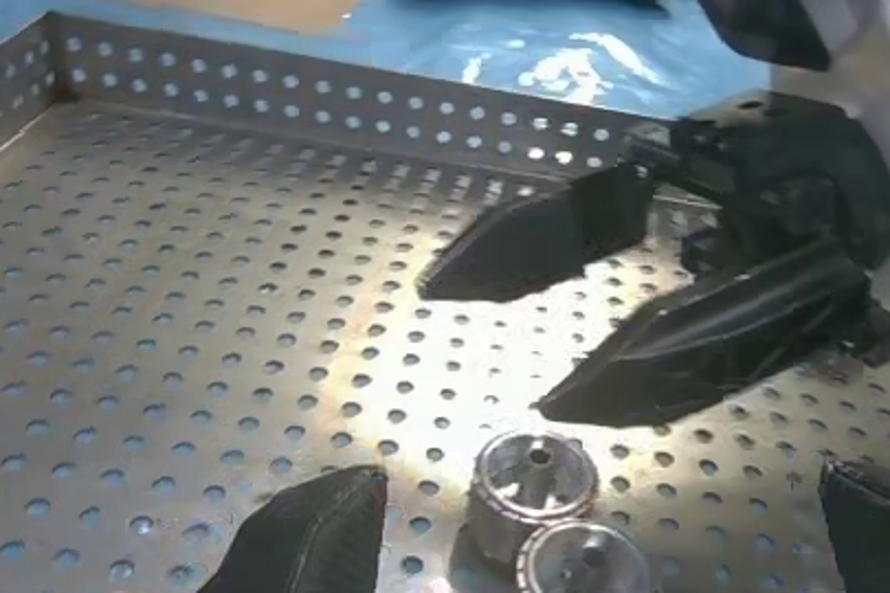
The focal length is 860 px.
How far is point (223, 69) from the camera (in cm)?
40.3
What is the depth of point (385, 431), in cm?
27.3
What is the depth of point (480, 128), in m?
0.407
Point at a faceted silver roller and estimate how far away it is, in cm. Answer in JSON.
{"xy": [535, 479], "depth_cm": 24.5}
